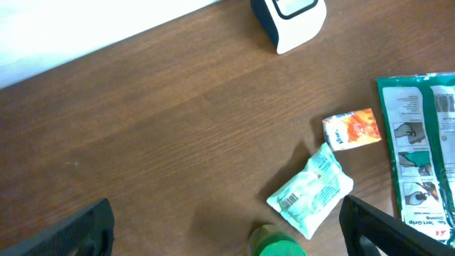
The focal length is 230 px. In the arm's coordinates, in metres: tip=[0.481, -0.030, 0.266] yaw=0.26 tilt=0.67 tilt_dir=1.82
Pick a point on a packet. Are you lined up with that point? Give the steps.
Packet: at (307, 198)
Where the gripper would land, going straight down: (225, 187)
Offset right in the picture ≈ 0.120 m
Offset up in the picture ≈ -0.014 m
Picture right, in the arm's axes = (cos(yaw), sin(yaw)) = (cos(0.26), sin(0.26)) = (0.966, 0.257)
Picture up, in the arm's axes = (-sin(yaw), cos(yaw)) = (-0.257, 0.966)
Move = offset right * picture right + offset up * picture up = 0.120 * (0.966, 0.257) + (-0.014) * (-0.257, 0.966) = (0.120, 0.017) m
Goal = tip + move = (0.481, -0.030) + (0.120, 0.017) = (0.601, -0.013) m
Distance to move = sqrt(0.120^2 + 0.017^2) = 0.121 m
Lined up (within 0.02 m)? 0.121 >= 0.02, so no
